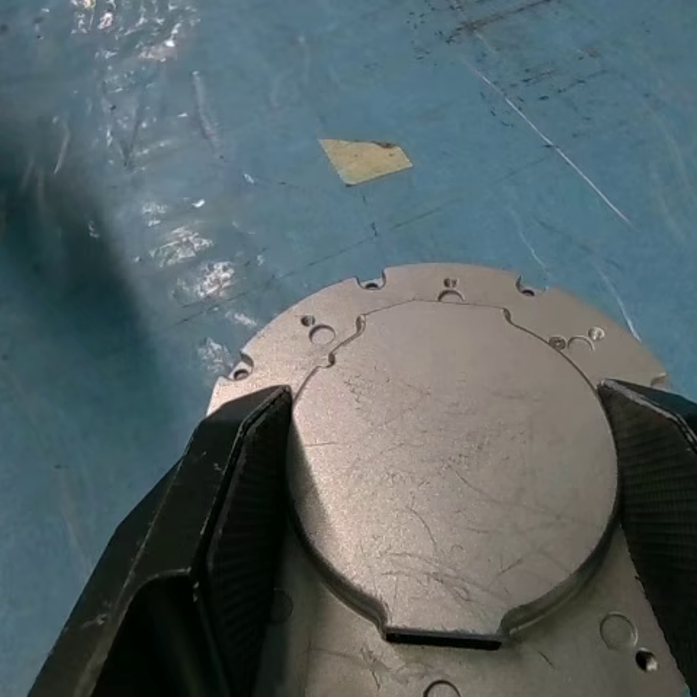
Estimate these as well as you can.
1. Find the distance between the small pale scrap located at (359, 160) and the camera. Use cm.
20.1 cm.
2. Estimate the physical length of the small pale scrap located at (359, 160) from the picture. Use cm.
2.8 cm.
